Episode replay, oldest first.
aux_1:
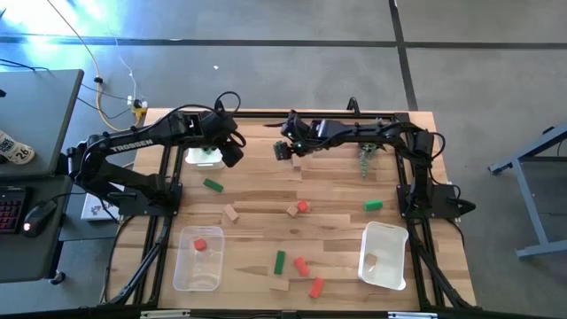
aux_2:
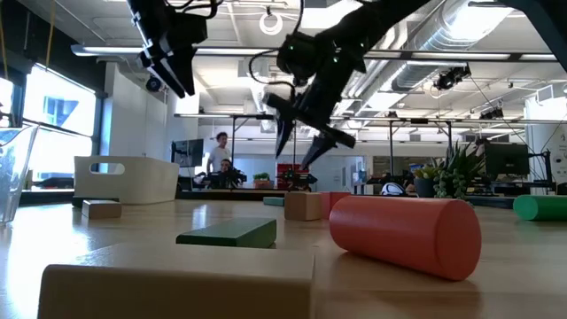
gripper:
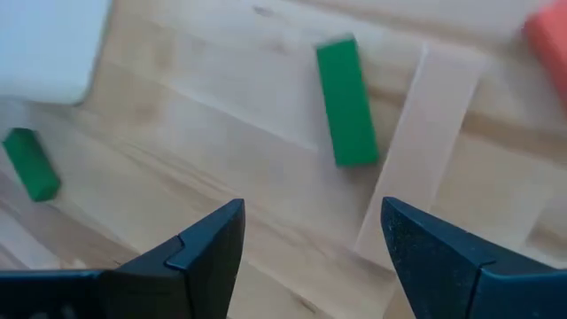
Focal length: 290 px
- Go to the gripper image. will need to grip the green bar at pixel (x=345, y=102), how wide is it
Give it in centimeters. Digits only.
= 2.4
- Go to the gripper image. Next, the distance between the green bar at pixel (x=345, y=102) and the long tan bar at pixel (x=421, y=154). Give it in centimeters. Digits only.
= 5.1
